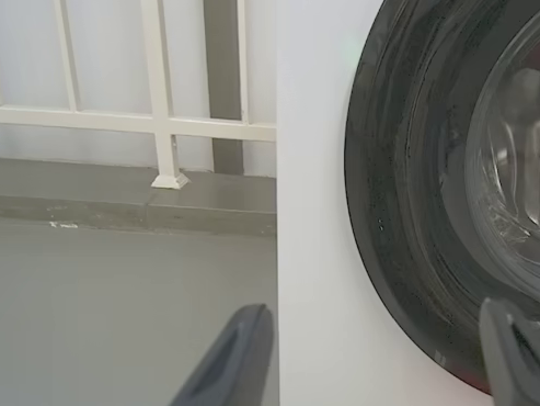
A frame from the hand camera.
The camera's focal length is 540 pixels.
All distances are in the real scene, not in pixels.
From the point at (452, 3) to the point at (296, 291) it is twenty-five centimetres.
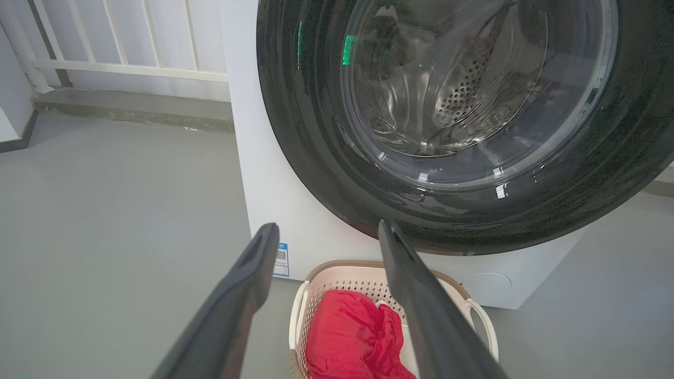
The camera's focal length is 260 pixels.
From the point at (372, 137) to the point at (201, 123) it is ninety-four centimetres.
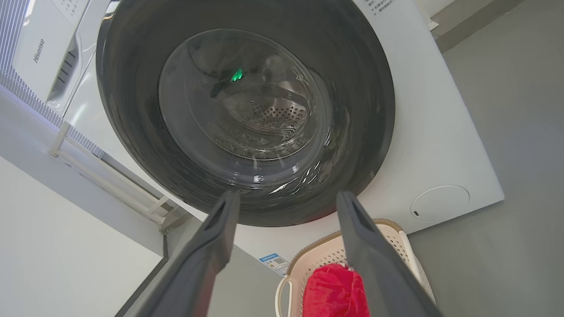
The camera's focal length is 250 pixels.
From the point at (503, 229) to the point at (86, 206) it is one hundred seventy-three centimetres.
